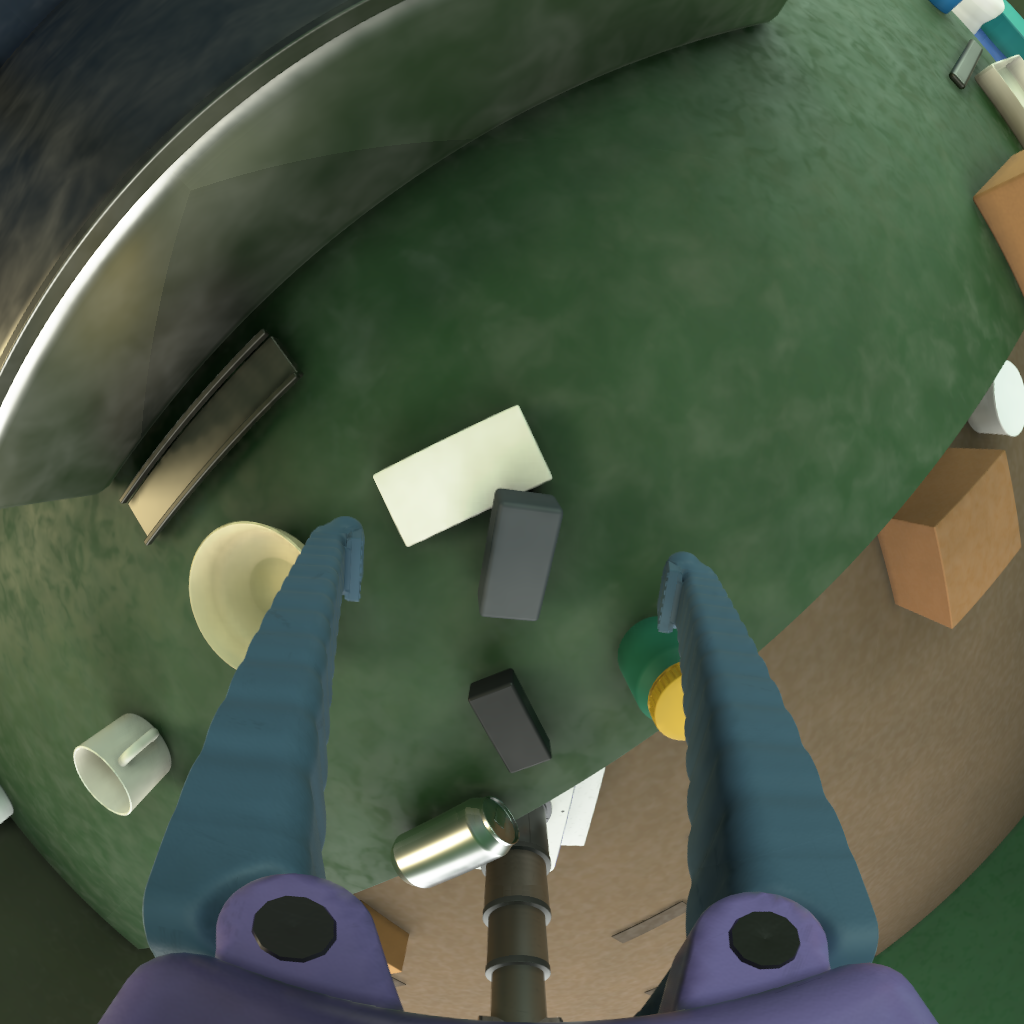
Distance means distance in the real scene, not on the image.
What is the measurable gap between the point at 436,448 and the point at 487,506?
56mm

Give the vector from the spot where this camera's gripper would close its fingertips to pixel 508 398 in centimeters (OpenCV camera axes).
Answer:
(-0.3, -12.5, 5.6)

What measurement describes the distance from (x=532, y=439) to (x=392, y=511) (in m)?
0.12

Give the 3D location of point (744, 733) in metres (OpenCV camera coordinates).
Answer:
(0.053, 0.051, 0.091)

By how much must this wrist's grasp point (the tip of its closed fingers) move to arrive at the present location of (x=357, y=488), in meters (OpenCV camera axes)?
(-0.124, -0.057, 0.064)

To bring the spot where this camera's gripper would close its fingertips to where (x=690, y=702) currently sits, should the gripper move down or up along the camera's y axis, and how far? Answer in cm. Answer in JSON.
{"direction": "down", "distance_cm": 2.6}

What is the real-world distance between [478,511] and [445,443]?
0.180 feet

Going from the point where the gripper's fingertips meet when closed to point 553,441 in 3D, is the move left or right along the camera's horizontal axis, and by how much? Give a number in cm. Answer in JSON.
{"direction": "right", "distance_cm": 3.1}

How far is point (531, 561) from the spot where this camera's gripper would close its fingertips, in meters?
0.03

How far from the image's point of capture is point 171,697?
39.0 centimetres

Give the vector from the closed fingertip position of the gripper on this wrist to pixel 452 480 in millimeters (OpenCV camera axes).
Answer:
(-44, -61, 42)

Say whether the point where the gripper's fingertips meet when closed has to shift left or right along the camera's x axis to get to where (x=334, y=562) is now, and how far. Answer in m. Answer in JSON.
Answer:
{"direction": "left", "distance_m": 0.082}

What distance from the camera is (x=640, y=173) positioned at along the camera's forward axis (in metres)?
0.33

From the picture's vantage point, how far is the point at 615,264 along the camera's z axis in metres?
0.34

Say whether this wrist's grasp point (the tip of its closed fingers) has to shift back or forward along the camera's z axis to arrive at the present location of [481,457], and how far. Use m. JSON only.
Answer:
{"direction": "forward", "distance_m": 0.040}

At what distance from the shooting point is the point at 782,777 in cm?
7.3

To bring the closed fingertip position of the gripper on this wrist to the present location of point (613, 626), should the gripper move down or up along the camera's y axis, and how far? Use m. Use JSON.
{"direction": "down", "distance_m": 0.057}

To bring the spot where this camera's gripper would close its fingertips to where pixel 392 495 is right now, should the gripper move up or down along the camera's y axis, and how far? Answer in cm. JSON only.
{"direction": "up", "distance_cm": 5.0}

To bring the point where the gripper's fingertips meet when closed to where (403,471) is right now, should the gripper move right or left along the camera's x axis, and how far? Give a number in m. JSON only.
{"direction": "left", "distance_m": 0.080}

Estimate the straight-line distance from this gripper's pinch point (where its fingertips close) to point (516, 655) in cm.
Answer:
11.5
